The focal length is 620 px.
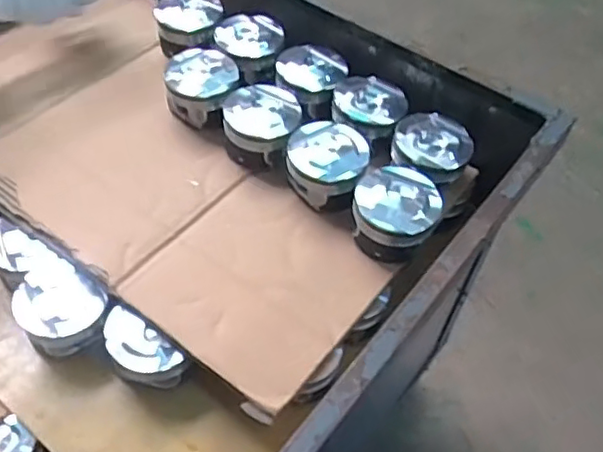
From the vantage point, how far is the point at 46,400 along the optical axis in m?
0.581

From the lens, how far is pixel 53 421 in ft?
1.873

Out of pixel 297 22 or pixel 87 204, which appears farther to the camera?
pixel 297 22

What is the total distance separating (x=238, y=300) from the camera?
0.584 m

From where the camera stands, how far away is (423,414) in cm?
110.6

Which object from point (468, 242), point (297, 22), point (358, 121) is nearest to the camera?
point (468, 242)

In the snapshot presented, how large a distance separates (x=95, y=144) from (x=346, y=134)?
0.935 feet

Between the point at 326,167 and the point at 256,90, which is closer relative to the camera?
the point at 326,167

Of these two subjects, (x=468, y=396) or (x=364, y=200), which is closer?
(x=364, y=200)

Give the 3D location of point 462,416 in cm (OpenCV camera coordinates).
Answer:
(29.3, 34.7, 113.1)

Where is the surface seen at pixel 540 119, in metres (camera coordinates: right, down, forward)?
(0.243, -0.108, 0.632)

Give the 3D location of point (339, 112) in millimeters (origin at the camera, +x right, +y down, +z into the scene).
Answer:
(43, -128, 697)

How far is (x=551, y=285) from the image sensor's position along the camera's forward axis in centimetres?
134.7

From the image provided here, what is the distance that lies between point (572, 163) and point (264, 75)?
3.162 ft

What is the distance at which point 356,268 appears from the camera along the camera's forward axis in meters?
0.615

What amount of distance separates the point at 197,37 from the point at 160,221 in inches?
10.32

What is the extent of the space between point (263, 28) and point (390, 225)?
31.5 centimetres

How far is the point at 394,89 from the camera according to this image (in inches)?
27.69

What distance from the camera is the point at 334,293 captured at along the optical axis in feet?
1.958

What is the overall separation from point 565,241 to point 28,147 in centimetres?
120.1

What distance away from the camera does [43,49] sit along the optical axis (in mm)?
777

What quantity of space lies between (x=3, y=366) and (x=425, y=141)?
48.0cm

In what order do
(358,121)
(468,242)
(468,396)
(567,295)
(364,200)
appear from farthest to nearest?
(567,295), (468,396), (358,121), (364,200), (468,242)
